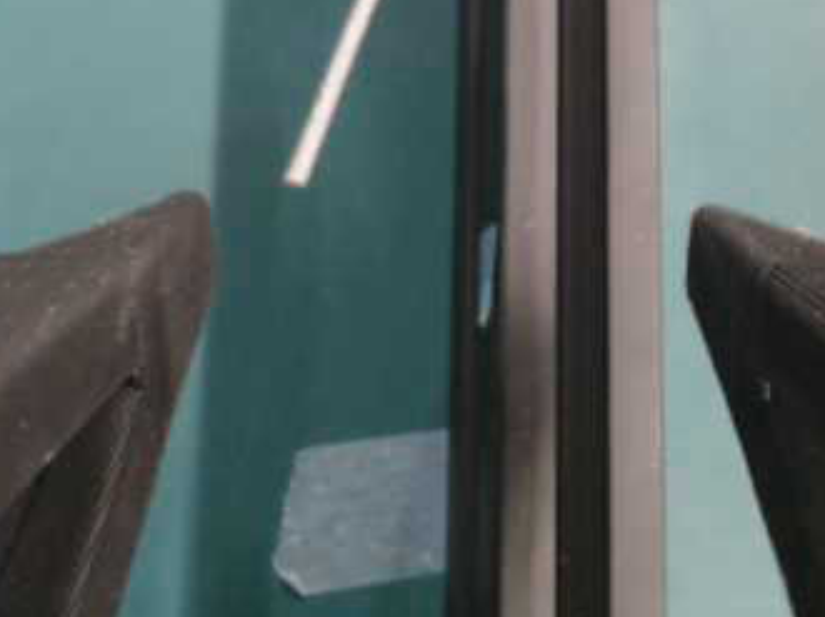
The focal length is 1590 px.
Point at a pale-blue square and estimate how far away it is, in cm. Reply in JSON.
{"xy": [363, 510], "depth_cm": 20.2}
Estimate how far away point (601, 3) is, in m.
0.188
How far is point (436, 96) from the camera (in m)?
0.220
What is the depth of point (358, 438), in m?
0.205
